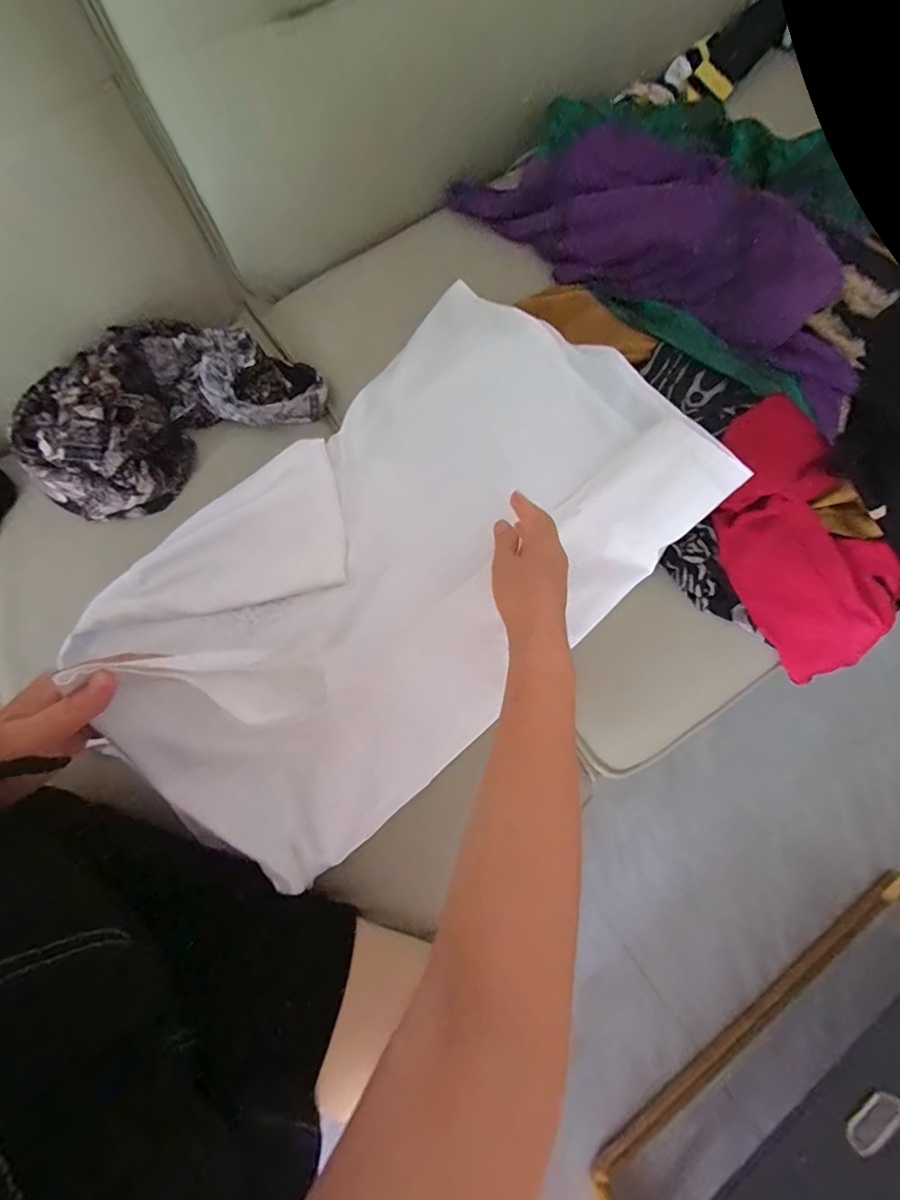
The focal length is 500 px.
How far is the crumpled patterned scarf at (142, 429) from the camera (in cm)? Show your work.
Edge pixels: (59, 507), (306, 365)
True span ≈ 29.5 cm
Span in pixels = √((306 − 59)² + (507 − 365)²) = 285 px
Depth = focal length × true span / span in pixels = 500 × 29.5 / 285 = 51.8 cm
